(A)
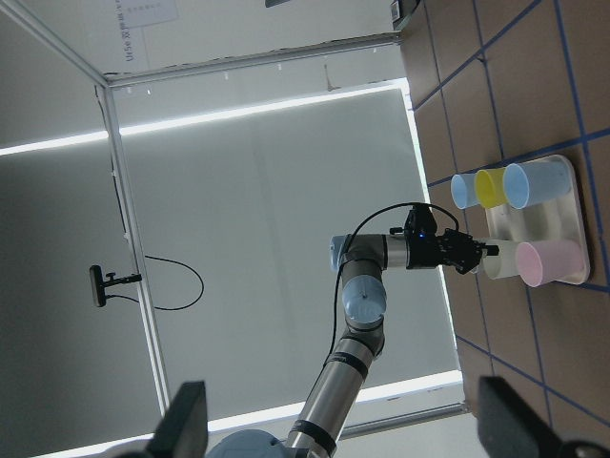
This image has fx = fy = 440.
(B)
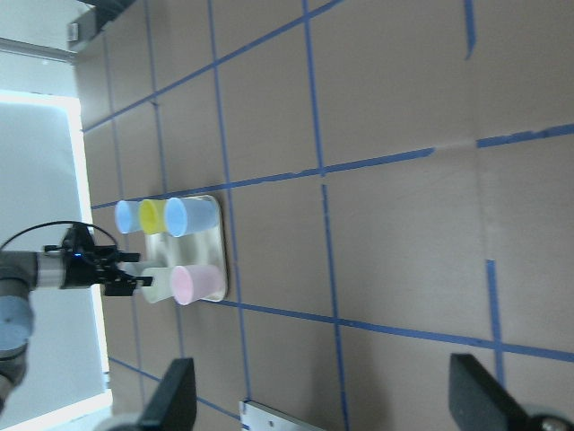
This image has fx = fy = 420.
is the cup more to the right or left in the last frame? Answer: Left
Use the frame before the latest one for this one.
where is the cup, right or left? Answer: Right
